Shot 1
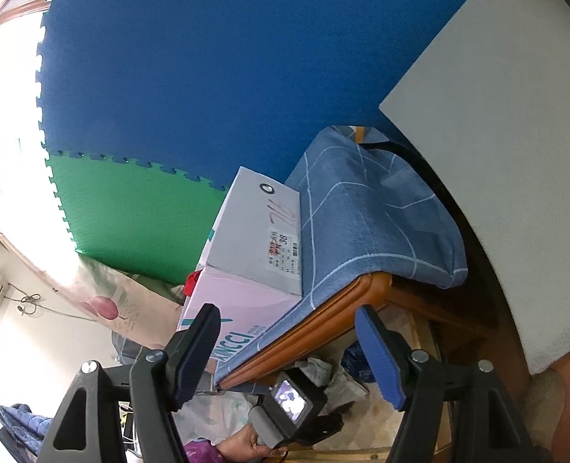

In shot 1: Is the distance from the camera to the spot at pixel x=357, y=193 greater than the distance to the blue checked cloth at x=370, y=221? yes
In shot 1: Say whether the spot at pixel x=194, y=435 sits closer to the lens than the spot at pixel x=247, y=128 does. no
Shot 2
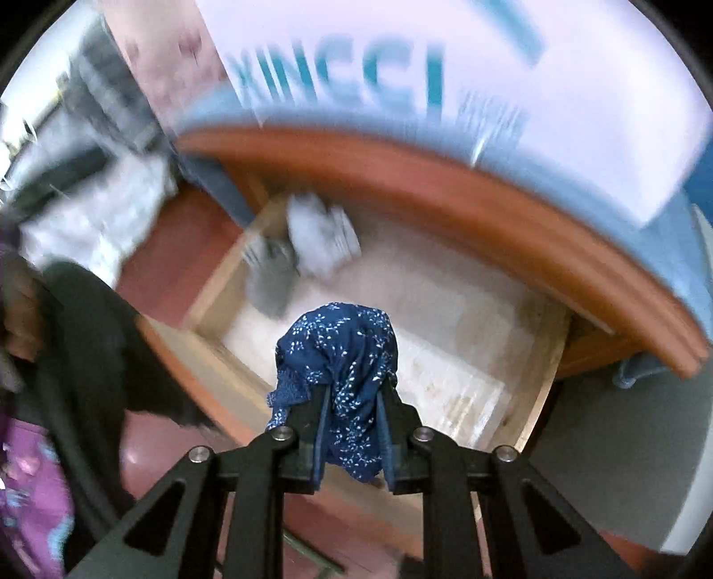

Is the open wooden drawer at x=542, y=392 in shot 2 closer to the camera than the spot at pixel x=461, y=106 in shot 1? no
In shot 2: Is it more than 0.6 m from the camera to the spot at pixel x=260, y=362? no
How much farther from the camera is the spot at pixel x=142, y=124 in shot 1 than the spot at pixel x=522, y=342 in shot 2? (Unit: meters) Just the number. 0.188
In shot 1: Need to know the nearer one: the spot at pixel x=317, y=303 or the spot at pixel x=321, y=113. spot at pixel x=317, y=303
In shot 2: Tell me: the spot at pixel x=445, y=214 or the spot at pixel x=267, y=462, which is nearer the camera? spot at pixel x=267, y=462
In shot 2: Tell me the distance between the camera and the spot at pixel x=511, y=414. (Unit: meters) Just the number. 0.240
